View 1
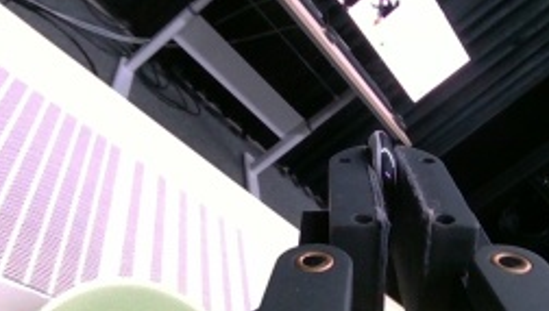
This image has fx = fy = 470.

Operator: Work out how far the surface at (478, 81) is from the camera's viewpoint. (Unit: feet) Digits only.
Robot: 8.2
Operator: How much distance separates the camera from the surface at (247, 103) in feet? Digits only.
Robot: 7.2
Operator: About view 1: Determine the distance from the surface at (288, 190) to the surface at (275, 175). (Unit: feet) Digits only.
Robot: 0.4
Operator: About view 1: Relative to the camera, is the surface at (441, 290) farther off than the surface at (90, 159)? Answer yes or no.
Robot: no
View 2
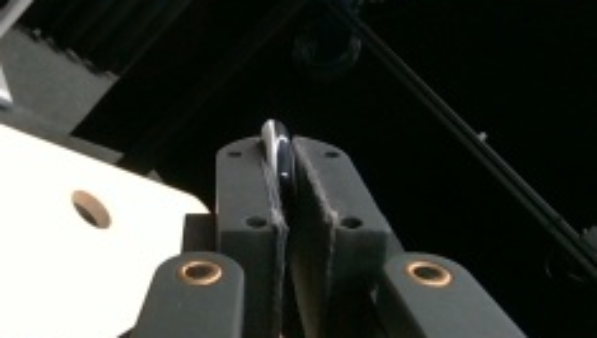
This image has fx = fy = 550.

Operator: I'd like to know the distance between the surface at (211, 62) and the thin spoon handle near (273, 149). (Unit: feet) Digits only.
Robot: 5.5
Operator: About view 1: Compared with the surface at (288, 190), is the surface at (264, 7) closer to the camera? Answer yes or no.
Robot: yes
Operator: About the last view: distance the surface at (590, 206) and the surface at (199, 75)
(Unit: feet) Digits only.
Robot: 3.7
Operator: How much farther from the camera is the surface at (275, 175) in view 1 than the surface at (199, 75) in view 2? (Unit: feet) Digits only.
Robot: 3.0
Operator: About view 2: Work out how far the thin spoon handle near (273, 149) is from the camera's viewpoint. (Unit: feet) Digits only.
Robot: 0.3
